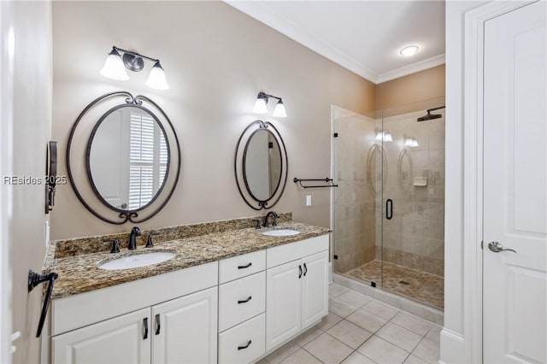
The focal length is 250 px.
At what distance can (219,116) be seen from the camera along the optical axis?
2.09 m

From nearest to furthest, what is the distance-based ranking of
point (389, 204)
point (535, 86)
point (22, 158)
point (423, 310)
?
1. point (22, 158)
2. point (535, 86)
3. point (423, 310)
4. point (389, 204)

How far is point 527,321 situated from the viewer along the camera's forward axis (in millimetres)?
1467

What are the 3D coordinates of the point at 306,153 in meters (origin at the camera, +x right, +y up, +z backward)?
(0.37, 0.32, -2.82)

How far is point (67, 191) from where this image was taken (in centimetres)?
146

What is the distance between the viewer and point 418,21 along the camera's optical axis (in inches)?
97.0

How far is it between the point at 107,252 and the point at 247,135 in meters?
1.39

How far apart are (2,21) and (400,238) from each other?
3580mm

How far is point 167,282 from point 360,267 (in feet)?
8.80

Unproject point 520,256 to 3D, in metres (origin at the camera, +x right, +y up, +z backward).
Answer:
(1.48, -0.45, -1.48)

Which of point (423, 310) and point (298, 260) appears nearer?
point (298, 260)

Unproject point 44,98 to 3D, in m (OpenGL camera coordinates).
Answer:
(-0.92, 0.34, -1.00)

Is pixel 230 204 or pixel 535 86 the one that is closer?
pixel 535 86

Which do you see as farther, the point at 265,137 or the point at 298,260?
the point at 265,137

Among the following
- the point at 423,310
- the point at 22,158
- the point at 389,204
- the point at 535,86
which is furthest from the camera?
the point at 389,204

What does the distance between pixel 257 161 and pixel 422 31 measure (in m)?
2.23

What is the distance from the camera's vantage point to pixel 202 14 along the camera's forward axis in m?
2.00

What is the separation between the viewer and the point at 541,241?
1420 millimetres

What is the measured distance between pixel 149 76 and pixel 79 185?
2.75ft

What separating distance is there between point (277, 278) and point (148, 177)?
3.80 feet

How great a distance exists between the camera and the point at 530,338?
1.46 metres

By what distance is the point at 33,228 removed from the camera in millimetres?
768

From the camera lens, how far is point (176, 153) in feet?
6.07
